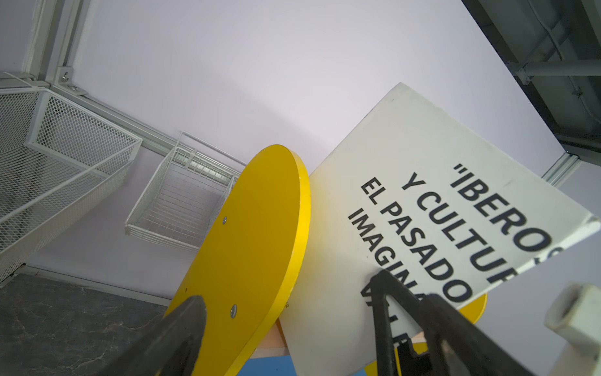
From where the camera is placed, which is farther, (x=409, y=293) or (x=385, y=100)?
(x=385, y=100)

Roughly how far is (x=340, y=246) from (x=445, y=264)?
0.071 meters

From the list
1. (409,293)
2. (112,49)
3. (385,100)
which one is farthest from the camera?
(112,49)

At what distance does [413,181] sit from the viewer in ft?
0.465

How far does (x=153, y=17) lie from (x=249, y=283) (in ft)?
1.424

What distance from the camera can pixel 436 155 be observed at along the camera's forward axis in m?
0.137

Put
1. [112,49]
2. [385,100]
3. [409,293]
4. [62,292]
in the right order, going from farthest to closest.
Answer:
[62,292] > [112,49] > [385,100] > [409,293]

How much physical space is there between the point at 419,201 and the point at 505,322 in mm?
862

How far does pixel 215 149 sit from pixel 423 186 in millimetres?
436

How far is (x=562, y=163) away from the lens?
2.190ft

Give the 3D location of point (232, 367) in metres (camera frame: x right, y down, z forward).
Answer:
(-0.055, 0.136, 0.183)

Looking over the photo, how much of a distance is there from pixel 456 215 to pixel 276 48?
426 mm

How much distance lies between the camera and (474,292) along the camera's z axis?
10.1 centimetres

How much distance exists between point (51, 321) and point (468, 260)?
27.54 inches

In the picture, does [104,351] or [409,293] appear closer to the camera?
[409,293]

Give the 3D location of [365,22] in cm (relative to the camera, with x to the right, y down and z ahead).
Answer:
(13.3, -31.5, 43.5)

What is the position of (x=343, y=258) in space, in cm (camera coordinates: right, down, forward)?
(3.2, 4.8, 16.1)

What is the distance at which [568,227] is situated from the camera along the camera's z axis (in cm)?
8.7

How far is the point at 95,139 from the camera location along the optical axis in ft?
1.333

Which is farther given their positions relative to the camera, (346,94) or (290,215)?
(346,94)

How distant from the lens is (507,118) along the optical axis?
582 mm

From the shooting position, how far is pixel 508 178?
0.107 m

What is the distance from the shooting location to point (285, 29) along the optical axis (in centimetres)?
41.2
